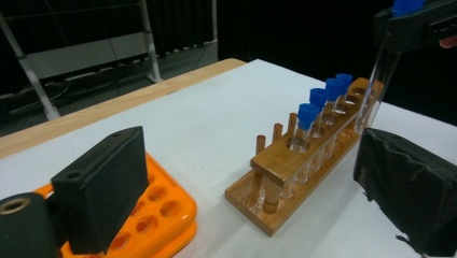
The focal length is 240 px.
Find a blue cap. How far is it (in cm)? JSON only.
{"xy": [308, 110], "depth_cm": 19.9}
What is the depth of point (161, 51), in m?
2.300
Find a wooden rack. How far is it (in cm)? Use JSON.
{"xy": [278, 163], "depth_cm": 19.7}
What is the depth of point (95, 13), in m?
1.719
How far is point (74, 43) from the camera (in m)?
1.720
